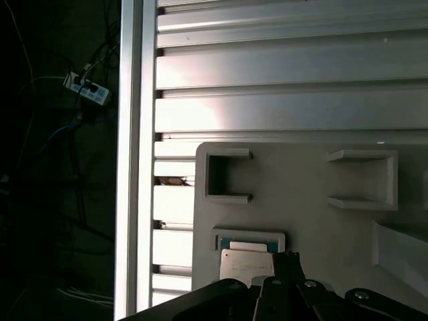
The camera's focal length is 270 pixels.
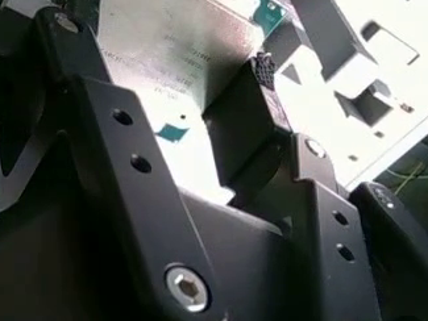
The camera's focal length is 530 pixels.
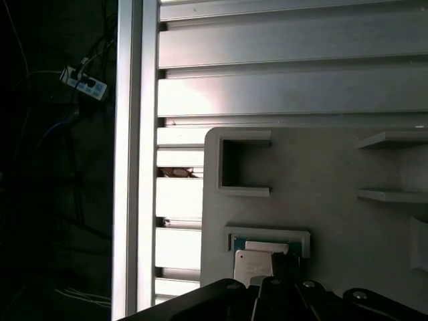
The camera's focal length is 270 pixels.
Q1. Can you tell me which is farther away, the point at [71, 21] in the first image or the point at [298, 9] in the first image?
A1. The point at [71, 21] in the first image

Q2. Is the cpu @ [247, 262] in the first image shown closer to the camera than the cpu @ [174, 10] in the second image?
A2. No

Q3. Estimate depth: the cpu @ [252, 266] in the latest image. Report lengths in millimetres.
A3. 175 millimeters

